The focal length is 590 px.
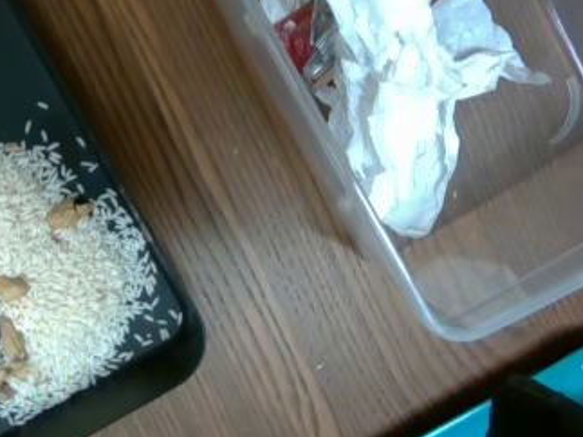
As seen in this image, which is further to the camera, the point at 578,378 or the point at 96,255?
the point at 578,378

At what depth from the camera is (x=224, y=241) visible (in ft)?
1.04

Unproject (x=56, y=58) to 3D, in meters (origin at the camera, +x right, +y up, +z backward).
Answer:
(-0.121, 0.083, -0.287)

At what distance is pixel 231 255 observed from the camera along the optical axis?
31.8 cm

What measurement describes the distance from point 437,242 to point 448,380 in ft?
0.26

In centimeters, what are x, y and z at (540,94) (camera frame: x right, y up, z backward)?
(13.7, 6.9, -34.2)

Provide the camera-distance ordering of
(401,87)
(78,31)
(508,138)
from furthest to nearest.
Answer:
(508,138)
(78,31)
(401,87)

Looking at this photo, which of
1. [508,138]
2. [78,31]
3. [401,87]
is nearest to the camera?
[401,87]

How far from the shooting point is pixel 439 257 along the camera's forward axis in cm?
34.4

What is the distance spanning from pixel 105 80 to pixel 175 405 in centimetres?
17.9

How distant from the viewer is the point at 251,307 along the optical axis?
32.3cm

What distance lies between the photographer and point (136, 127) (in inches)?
11.80

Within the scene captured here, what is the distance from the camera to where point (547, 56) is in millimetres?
341

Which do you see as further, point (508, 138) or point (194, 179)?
point (508, 138)

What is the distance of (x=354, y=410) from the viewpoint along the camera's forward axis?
341 millimetres

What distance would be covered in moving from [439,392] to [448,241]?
87mm

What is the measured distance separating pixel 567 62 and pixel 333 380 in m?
0.22

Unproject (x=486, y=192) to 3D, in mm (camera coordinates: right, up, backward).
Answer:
(108, 15, -344)

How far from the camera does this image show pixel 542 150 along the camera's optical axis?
0.35 meters

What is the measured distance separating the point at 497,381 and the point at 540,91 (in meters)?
0.17

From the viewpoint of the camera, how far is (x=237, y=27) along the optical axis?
0.30 m

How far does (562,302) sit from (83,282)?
269 millimetres
